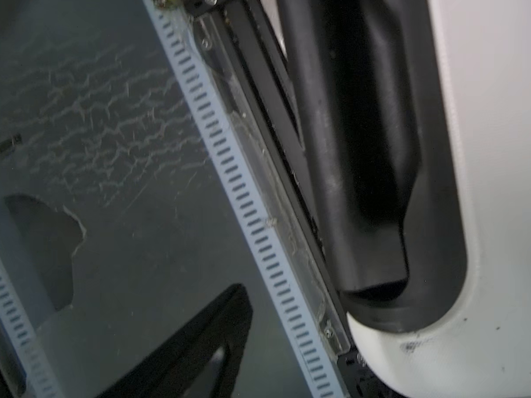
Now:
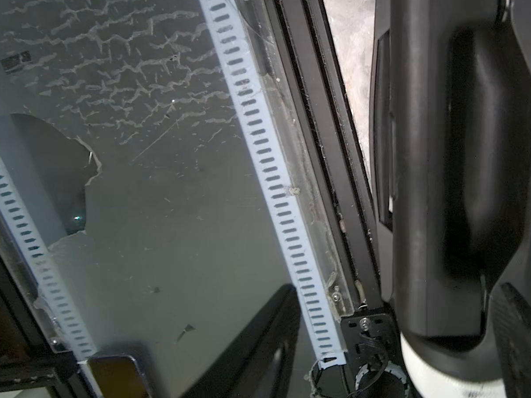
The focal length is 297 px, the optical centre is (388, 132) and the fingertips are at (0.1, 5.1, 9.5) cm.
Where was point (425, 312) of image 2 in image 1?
[350, 265]
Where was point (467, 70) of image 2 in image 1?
[358, 31]
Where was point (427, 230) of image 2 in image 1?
[335, 175]
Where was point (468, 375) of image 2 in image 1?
[403, 326]
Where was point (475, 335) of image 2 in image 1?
[403, 279]
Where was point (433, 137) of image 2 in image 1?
[319, 84]
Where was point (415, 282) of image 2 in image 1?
[336, 232]
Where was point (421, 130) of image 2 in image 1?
[312, 78]
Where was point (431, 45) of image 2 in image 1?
out of view
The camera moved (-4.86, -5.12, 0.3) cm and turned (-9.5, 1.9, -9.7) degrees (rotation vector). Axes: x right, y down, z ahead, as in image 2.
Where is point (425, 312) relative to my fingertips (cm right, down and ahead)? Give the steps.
In image 1: (350, 265)
Lens distortion: small
Without the rotation = (350, 265) rotated by (9.5, -1.9, 9.7) degrees = (326, 202)
Shift in y = 202 - 312 = -110 px
Pixels from centre = 202 - 132 = 70 px
Depth = (focal length * move down - pixels from centre * move ahead) / shift = (297 * (-5.12) - 70 * 0.3) / (-110) = (-1520.64 - 21) / (-110) = -1541.64 / (-110) = 14.0 cm
Right of the camera ≈ 1.7 cm
Down from the camera ≈ 7.9 cm
From the fingertips = (right, down, depth) - fingertips = (1.7, 7.9, 14.0) - (0.1, 5.1, 9.5) = (1.6, 2.8, 4.5) cm
Between the fingers? no
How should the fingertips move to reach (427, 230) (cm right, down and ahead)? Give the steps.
In image 1: (335, 175)
Lens distortion: small
Without the rotation = (335, 175) rotated by (9.5, -1.9, 9.7) degrees = (323, 115)
Shift in y = 115 - 230 = -115 px
Pixels from centre = 115 - 132 = -17 px
Depth = (focal length * move down - pixels from centre * move ahead) / shift = (297 * (-5.12) - (-17) * 0.3) / (-115) = (-1520.64 - (-5.1)) / (-115) = -1515.54 / (-115) = 13.2 cm
Right of the camera ≈ 1.7 cm
Down from the camera ≈ 4.1 cm
From the fingertips = (right, down, depth) - fingertips = (1.7, 4.1, 13.2) - (0.1, 5.1, 9.5) = (1.6, -1.0, 3.7) cm
Between the fingers? no
